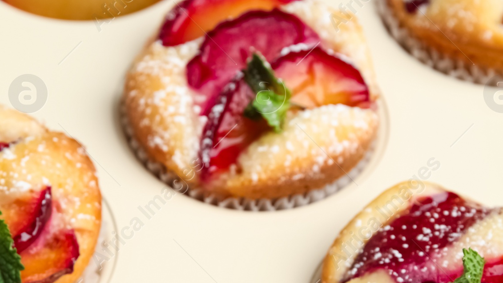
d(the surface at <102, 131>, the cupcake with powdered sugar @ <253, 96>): 0.044 metres.
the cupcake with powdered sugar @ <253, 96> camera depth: 0.444 metres.
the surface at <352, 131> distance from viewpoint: 0.441 metres.
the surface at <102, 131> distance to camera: 0.460 metres.
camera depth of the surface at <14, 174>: 0.419 metres.
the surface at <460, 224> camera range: 0.409 metres.
